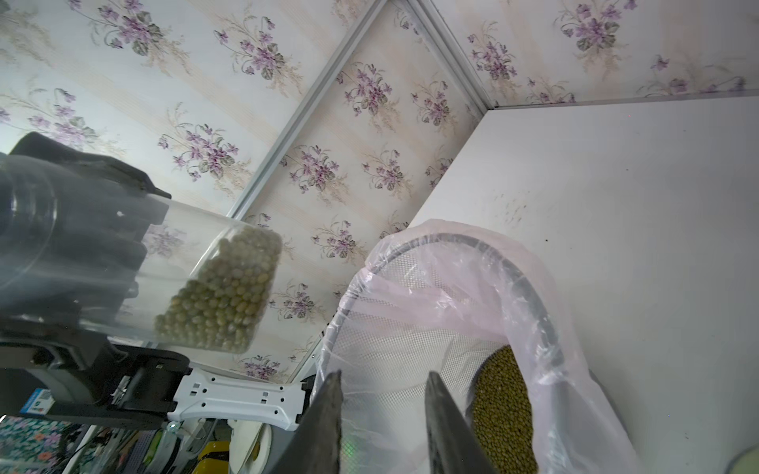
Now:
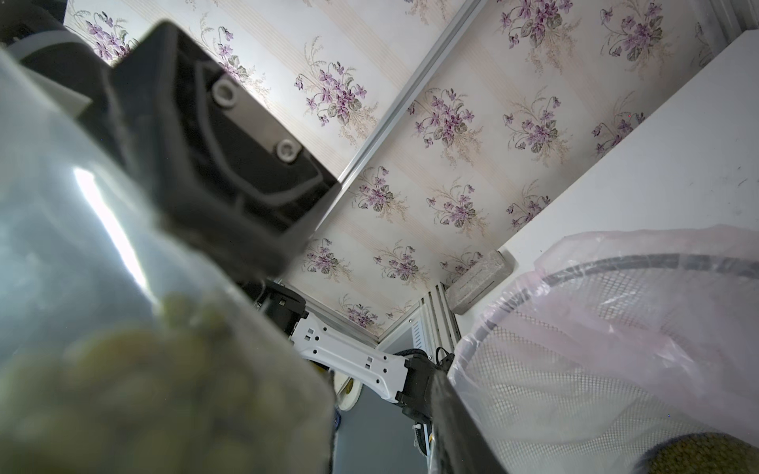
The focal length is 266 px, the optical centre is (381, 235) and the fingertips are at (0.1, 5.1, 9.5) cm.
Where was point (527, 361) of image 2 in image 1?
[377, 333]
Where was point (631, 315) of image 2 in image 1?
[420, 280]
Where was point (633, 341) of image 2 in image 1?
[424, 296]
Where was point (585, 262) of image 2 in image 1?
[386, 253]
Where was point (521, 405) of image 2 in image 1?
[379, 366]
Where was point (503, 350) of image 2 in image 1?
[359, 329]
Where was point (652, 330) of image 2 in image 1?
[433, 287]
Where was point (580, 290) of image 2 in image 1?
[388, 271]
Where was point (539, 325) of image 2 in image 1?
[377, 303]
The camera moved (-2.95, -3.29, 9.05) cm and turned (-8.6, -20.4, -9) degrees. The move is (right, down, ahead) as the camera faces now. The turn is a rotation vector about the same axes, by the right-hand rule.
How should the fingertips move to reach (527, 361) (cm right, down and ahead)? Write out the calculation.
Match in image 1: (377, 333)
Lens distortion: small
With the camera's turn undone = (377, 333) rotated by (8.6, 20.4, 9) degrees = (460, 299)
Parallax in x = 460 - 527 = -67 px
Pixels from centre = 460 - 381 = 79 px
Depth = (focal length · move right - pixels from centre · move ahead) / parallax = (266 · (-2.95) - 79 · 9.05) / (-67) = (-784.7 - 714.95) / (-67) = -1499.65 / (-67) = 22.4 cm
Right of the camera ≈ 12.2 cm
Down from the camera ≈ 9.9 cm
Offset = (right, down, depth) - fingertips = (12.2, 9.9, 22.4) - (0.1, 5.1, 9.5) = (12.1, 4.8, 12.9) cm
Would the fingertips close on that exact spot? no
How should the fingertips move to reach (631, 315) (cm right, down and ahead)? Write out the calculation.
Match in image 1: (420, 280)
Lens distortion: small
With the camera's turn undone = (420, 280) rotated by (8.6, 20.4, 9) degrees = (519, 256)
Parallax in x = 519 - 631 = -112 px
Pixels from centre = 519 - 381 = 138 px
Depth = (focal length · move right - pixels from centre · move ahead) / parallax = (266 · (-2.95) - 138 · 9.05) / (-112) = (-784.7 - 1248.9) / (-112) = -2033.6 / (-112) = 18.2 cm
Right of the camera ≈ 17.1 cm
Down from the camera ≈ 5.1 cm
Offset = (right, down, depth) - fingertips = (17.1, 5.1, 18.2) - (0.1, 5.1, 9.5) = (17.0, 0.0, 8.7) cm
Would the fingertips close on that exact spot? no
